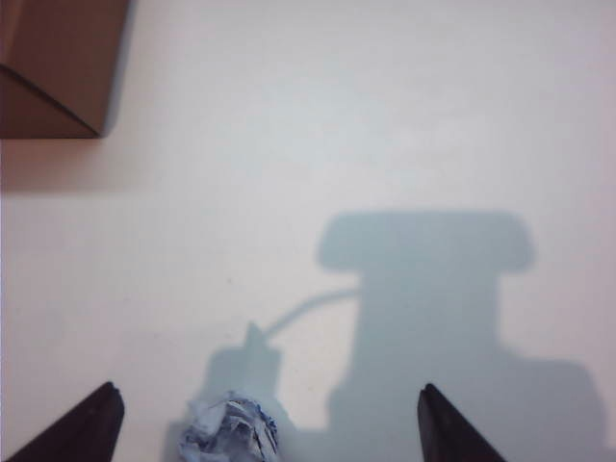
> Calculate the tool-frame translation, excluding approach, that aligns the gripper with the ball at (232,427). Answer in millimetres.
Aligning the claw with the ball at (232,427) in the gripper's own frame takes 21 millimetres left and 61 millimetres down.
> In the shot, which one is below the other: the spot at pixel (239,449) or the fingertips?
In the shot, the spot at pixel (239,449) is below the fingertips.
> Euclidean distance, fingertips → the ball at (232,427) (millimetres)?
The Euclidean distance from the gripper fingertips to the ball at (232,427) is 73 millimetres.
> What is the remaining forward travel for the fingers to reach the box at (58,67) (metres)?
Along the gripper's pointing direction, the box at (58,67) lies ahead of the fingertips by 0.126 metres.
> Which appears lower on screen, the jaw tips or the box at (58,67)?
In the camera image, the jaw tips appear lower than the box at (58,67).
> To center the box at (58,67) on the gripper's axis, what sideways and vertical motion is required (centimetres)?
Aligning the claw with the box at (58,67) in gripper coordinates takes 10.0 centimetres left and 4.4 centimetres up.
